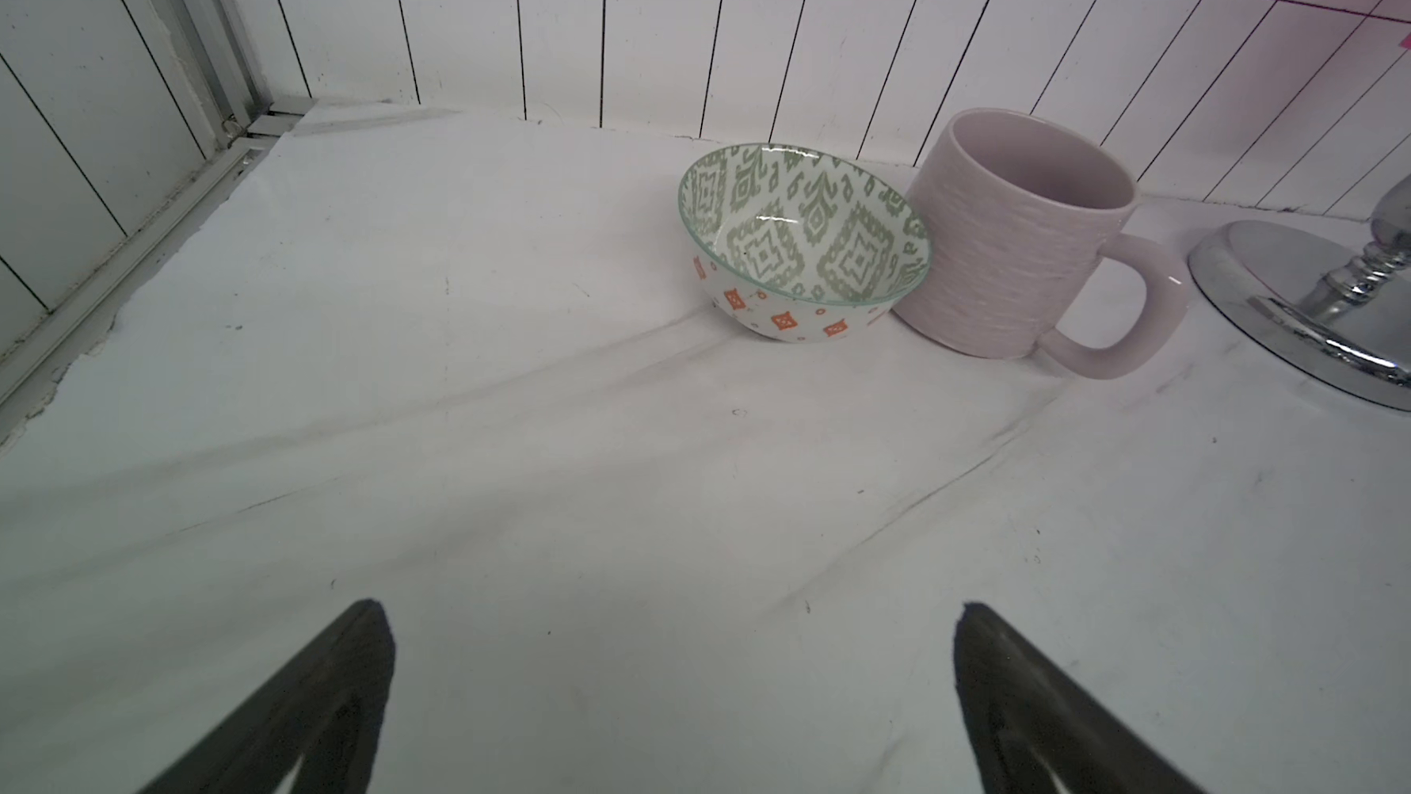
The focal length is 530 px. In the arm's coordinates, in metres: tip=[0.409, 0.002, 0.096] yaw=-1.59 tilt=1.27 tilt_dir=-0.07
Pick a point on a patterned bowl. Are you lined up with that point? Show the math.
Patterned bowl: at (811, 246)
Where the gripper would land if it went straight down: (637, 732)
Gap right in the image ≈ 0.079 m
Gap up in the image ≈ 0.191 m
Image right, in the arm's axes = (cos(yaw), sin(yaw)) = (cos(-1.59), sin(-1.59)) = (-0.019, -1.000)
Image up, in the arm's axes = (-sin(yaw), cos(yaw)) = (1.000, -0.019)
Move = gap right × image right + gap up × image up = 0.079 × (-0.019, -1.000) + 0.191 × (1.000, -0.019) = (0.189, -0.083) m
Target = tip + move = (0.409, 0.002) + (0.189, -0.083) = (0.598, -0.081) m
Distance to move = √(0.189² + (-0.083)²) = 0.206 m
Lined up (within 0.02 m)? 0.206 ≥ 0.02, so no
